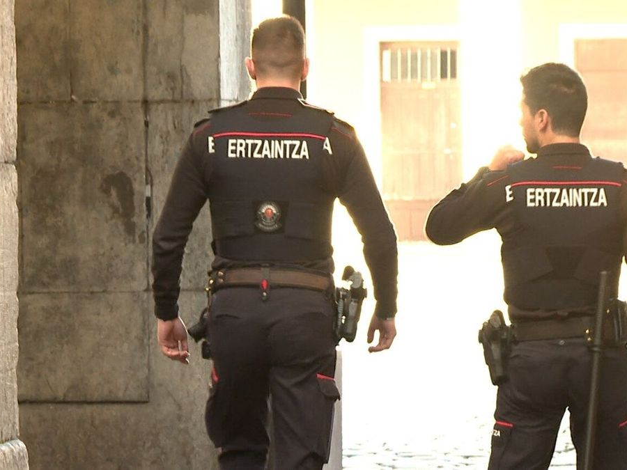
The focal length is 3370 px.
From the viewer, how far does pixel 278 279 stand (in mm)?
10143

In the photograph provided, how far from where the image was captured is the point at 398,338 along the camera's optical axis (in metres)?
27.6

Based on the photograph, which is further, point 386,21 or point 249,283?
point 386,21

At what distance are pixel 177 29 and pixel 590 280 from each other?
4.50m

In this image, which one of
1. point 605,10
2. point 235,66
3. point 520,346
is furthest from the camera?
point 605,10

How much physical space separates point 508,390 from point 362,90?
45062 millimetres

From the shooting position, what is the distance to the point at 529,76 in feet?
31.8

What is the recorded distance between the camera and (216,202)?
10.4 m

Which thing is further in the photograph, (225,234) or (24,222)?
(24,222)

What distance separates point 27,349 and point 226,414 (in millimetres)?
3945

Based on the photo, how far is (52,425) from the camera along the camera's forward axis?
14.2 meters

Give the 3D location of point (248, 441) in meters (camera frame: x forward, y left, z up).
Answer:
(10.47, 0.20, -0.64)

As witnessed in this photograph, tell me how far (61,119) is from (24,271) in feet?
2.27

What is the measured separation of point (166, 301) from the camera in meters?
10.6

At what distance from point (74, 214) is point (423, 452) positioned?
10.2 ft

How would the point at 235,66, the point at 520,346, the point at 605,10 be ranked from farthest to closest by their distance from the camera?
the point at 605,10, the point at 235,66, the point at 520,346

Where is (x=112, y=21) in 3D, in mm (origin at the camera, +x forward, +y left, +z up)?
(13816, 824, 877)

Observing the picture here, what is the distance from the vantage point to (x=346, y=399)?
2070 centimetres

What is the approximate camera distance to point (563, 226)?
946cm

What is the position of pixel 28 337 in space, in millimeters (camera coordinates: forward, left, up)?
(14180, 1197, -431)

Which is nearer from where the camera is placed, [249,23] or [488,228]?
[488,228]

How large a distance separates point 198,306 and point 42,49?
4.23 feet

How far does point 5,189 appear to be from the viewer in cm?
981
